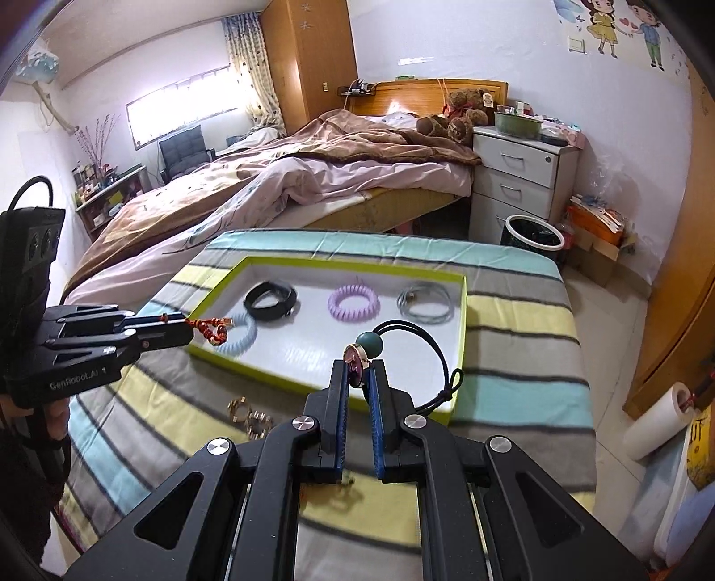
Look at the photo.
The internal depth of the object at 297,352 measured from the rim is 2.8 centimeters.
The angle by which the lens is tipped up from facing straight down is 50°.
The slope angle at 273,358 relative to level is 1°.
